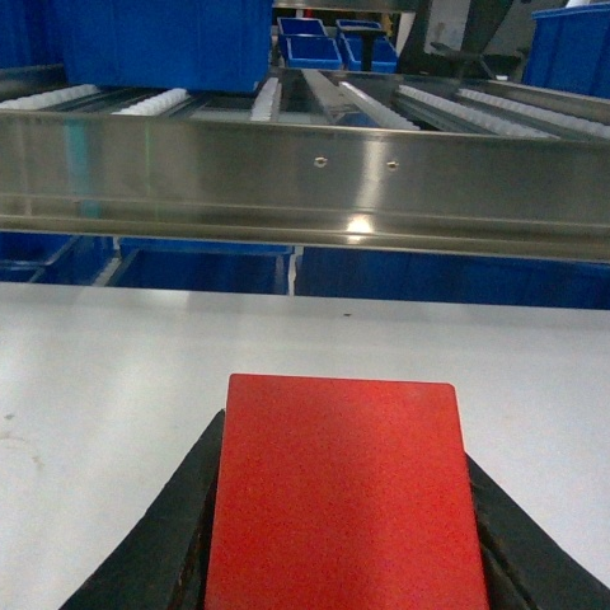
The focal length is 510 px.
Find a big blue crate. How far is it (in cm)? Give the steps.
Location: (209, 45)
Opposite edges: (62, 45), (270, 45)
Apparent span = 270 - 62 = 208 px
Real span ≈ 33.4 cm
Depth = focal length · real span / apparent span = 510 · 33.4 / 208 = 81.9 cm
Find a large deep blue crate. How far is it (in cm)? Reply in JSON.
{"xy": [356, 273], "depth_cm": 80.1}
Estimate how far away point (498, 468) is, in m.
0.377
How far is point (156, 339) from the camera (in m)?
0.465
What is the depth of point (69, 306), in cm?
50.0
